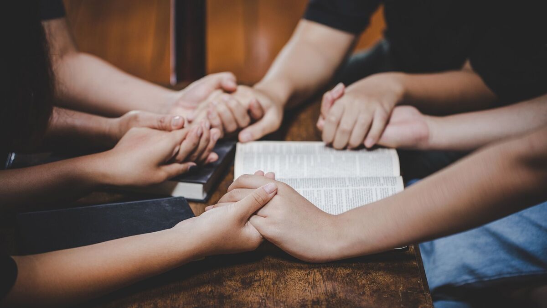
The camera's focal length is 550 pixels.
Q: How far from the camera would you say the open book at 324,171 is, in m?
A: 0.703 m
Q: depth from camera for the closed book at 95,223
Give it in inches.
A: 23.6 in
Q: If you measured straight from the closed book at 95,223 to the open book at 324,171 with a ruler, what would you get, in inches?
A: 11.2 in
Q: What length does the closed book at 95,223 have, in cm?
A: 19.2 cm
